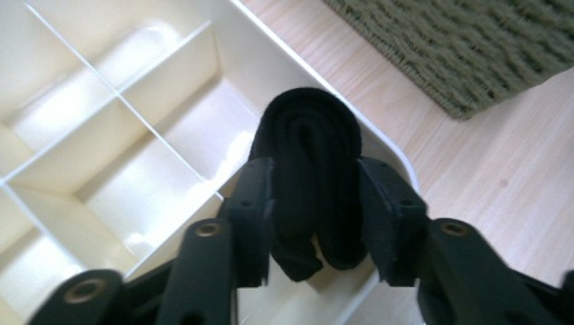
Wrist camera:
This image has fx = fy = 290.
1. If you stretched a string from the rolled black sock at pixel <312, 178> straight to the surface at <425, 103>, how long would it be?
approximately 15.2 cm
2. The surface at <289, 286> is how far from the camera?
approximately 16.8 cm
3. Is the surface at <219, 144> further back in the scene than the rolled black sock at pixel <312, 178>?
yes
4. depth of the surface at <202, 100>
approximately 18.5 cm
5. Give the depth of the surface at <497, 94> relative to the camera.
approximately 17.0 cm
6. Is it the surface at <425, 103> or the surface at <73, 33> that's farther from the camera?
the surface at <425, 103>
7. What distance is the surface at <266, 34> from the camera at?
approximately 11.7 cm
